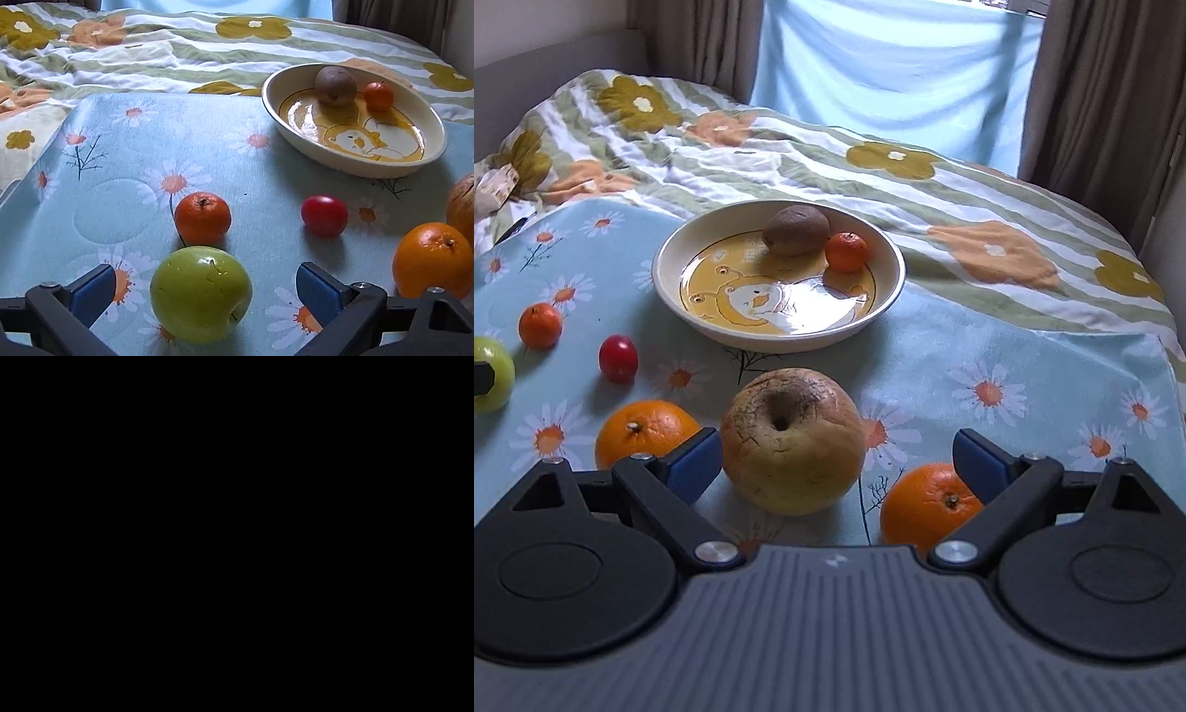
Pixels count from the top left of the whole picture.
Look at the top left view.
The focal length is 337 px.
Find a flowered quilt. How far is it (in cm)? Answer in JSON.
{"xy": [77, 60], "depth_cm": 94.4}
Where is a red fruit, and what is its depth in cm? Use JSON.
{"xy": [323, 216], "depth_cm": 22.3}
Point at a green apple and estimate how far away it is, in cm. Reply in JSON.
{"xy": [201, 295], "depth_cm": 14.8}
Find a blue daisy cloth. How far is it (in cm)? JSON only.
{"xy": [123, 205], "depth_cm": 26.5}
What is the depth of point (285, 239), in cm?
23.5
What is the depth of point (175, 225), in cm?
22.8
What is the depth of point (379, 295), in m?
0.089
